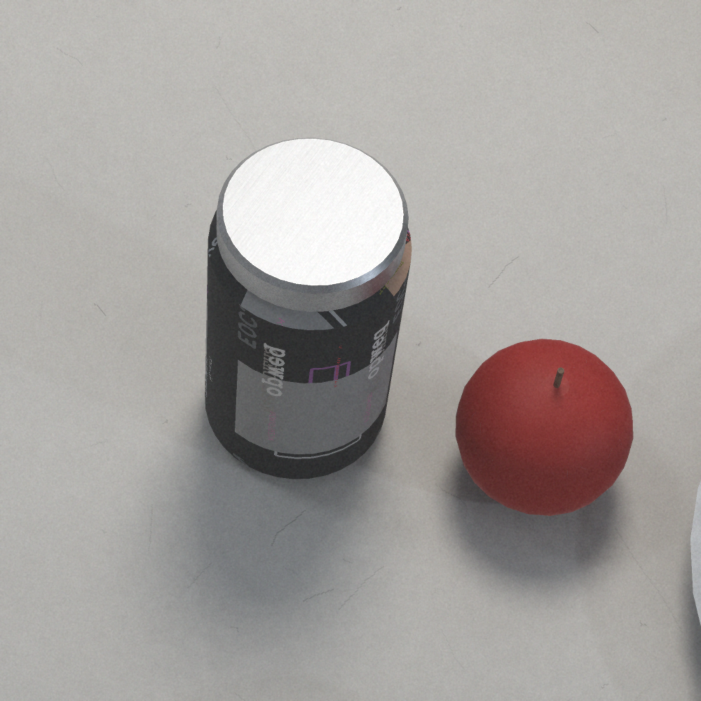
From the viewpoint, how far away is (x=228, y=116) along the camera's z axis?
2.899 ft

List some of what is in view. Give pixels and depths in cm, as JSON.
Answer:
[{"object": "jar", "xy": [304, 305], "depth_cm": 68.9}]

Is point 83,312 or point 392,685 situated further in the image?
point 83,312

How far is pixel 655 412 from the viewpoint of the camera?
0.82 m

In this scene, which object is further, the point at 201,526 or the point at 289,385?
the point at 201,526

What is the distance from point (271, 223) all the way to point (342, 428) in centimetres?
10.1

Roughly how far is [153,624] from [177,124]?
23.3 centimetres

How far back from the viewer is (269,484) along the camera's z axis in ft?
2.59

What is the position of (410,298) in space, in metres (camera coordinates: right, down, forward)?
(0.024, -0.021, 0.840)

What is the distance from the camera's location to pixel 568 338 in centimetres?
83.5

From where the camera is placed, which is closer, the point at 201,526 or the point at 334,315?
the point at 334,315

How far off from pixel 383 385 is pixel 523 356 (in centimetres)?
5.3

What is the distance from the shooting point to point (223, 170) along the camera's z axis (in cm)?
86.8

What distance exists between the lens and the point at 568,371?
754 millimetres

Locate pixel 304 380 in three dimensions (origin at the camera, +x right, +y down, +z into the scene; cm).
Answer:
(-1.6, 1.1, 72.4)

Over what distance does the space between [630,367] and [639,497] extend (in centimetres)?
5.9

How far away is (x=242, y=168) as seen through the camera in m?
0.70

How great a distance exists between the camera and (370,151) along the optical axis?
879 millimetres
